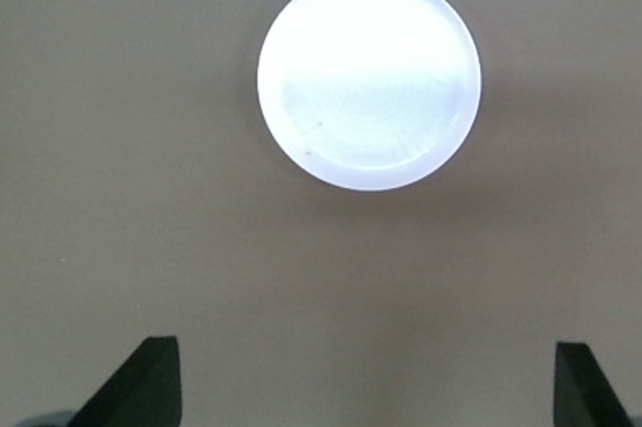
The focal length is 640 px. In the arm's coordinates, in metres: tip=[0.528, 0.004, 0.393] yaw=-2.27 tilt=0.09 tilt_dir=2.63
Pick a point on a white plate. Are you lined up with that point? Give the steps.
White plate: pixel (368, 71)
Spot straight below the gripper: (389, 100)
Error right in the picture ≈ -0.016 m
Error up in the picture ≈ 0.024 m
Picture right, in the arm's axes = (cos(yaw), sin(yaw)) = (cos(-2.27), sin(-2.27)) = (-0.644, -0.765)
Picture up, in the arm's axes = (-sin(yaw), cos(yaw)) = (0.765, -0.644)
Move = error right × picture right + error up × picture up = -0.016 × (-0.644, -0.765) + 0.024 × (0.765, -0.644) = (0.029, -0.003) m
Target = tip + move = (0.528, 0.004) + (0.029, -0.003) = (0.557, 0.001) m
Length of the move = √(0.029² + (-0.003)²) = 0.029 m
Lined up (within 0.02 m)? 0.029 ≥ 0.02, so no
